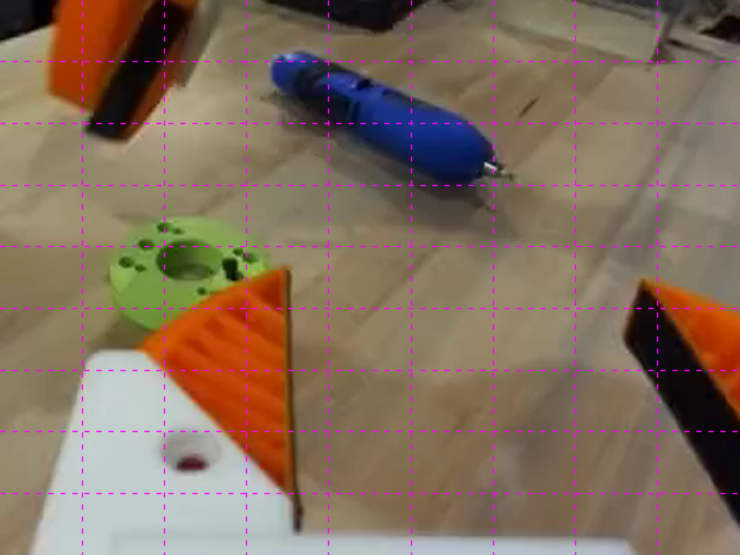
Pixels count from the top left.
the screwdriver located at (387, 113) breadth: 0.046m
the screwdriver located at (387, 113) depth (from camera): 0.562m
